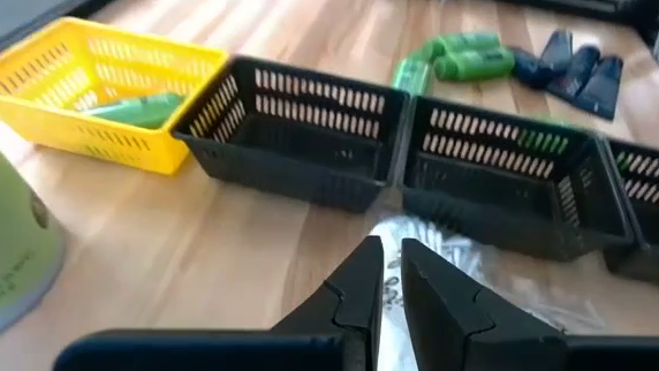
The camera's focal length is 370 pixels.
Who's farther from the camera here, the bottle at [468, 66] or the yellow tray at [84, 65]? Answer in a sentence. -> The farther one is the bottle.
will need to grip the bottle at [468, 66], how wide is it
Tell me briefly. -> 3.1 centimetres, roughly.
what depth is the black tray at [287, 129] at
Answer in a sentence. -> It's 33.2 centimetres away.
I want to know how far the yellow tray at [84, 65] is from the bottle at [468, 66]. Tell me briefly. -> 36.8 centimetres or so.
